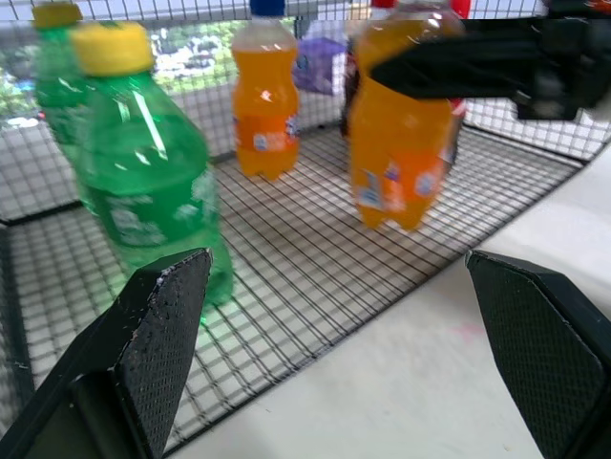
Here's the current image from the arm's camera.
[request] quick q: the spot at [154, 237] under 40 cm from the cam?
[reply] Yes.
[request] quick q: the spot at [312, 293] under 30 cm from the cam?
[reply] Yes.
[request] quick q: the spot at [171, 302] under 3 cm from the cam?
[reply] No.
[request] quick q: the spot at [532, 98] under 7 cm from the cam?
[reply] No.
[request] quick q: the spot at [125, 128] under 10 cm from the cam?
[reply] No.
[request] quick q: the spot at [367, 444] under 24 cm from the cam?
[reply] Yes.
